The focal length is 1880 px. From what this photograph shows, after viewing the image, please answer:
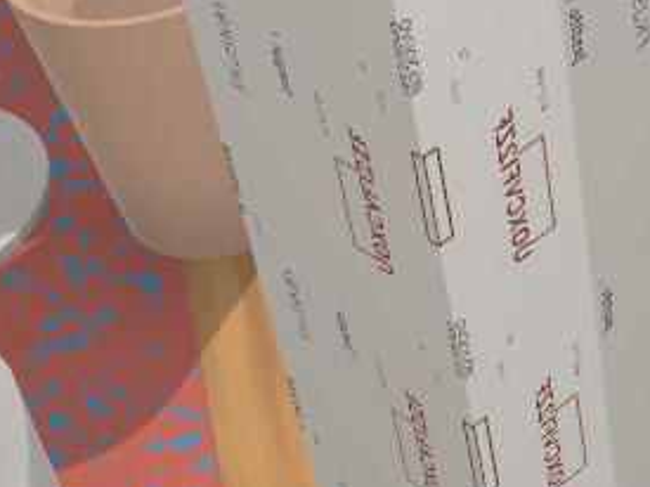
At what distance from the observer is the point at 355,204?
0.34 meters

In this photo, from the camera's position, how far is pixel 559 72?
327mm

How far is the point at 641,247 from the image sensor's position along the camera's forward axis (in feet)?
1.21

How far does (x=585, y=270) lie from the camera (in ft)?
1.17

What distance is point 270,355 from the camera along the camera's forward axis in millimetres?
531

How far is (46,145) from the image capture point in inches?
24.67

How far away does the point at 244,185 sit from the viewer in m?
0.38

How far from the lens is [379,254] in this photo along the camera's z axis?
13.58 inches

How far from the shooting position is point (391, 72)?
0.30 meters
